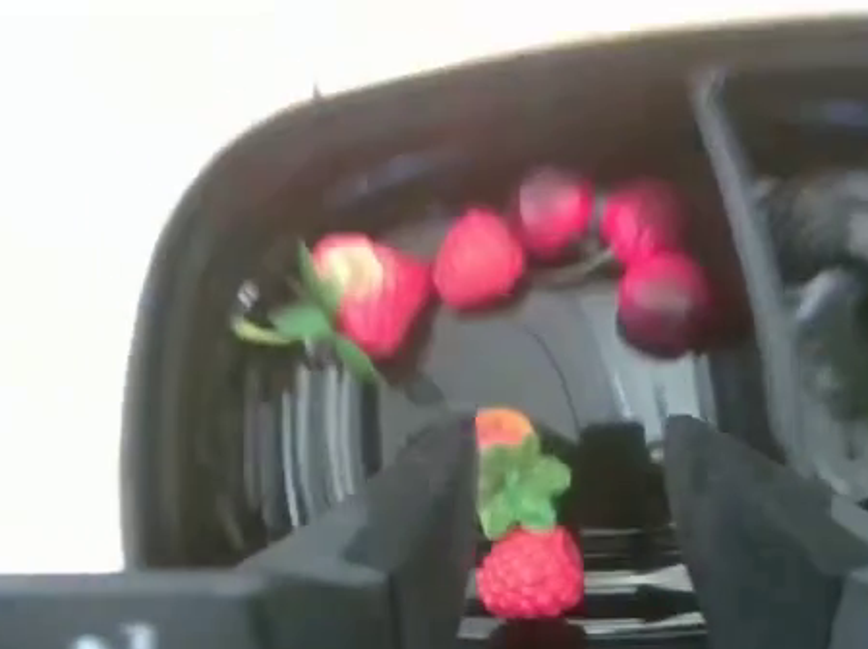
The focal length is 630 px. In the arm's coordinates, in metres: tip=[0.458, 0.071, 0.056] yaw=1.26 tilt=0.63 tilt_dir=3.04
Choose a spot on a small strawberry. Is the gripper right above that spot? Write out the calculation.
Small strawberry: at (526, 566)
Where the gripper would land: (597, 476)
Offset right in the picture ~ -0.017 m
Offset up in the picture ~ -0.022 m
Picture right, in the arm's axes = (cos(yaw), sin(yaw)) = (cos(1.26), sin(1.26)) = (0.306, 0.952)
Picture up, in the arm's axes = (-sin(yaw), cos(yaw)) = (-0.952, 0.306)
Move = offset right * picture right + offset up * picture up = -0.017 * (0.306, 0.952) + (-0.022) * (-0.952, 0.306) = (0.016, -0.023) m
Target = tip + move = (0.458, 0.071) + (0.016, -0.023) = (0.474, 0.048) m
Distance to move = sqrt(0.016**2 + (-0.023)**2) = 0.028 m
Lined up (within 0.02 m)? 0.028 >= 0.02, so no
